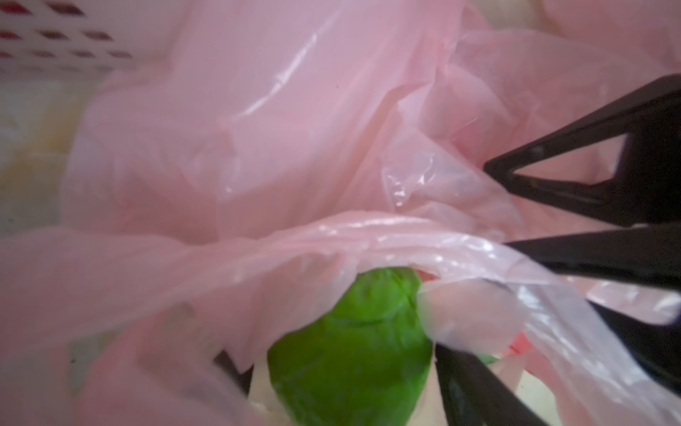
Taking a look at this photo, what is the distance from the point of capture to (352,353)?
77 mm

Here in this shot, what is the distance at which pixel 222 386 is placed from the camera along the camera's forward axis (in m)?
0.073

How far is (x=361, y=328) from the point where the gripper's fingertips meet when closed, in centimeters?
2.2

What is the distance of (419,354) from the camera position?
0.267 feet

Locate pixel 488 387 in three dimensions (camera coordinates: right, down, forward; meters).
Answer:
(0.040, 0.045, 0.065)

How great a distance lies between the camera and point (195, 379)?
0.234 feet

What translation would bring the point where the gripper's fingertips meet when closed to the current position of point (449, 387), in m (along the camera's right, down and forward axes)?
(0.037, 0.007, -0.012)

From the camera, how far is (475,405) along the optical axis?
6.7 centimetres

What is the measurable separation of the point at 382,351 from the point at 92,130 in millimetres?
138

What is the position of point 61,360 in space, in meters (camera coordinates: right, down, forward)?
(-0.114, 0.057, 0.097)

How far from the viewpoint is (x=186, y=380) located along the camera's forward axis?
72 mm

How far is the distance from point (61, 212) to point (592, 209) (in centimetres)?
25.5

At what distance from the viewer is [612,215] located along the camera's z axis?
12.9 centimetres

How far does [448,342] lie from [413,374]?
15 mm

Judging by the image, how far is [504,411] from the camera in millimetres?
58

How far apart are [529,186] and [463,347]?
0.354ft

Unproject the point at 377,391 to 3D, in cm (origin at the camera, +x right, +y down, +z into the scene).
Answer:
(1.1, 5.4, 7.6)

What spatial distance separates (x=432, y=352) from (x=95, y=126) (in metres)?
0.157

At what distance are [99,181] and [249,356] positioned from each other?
91 mm

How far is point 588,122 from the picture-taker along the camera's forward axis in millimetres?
118
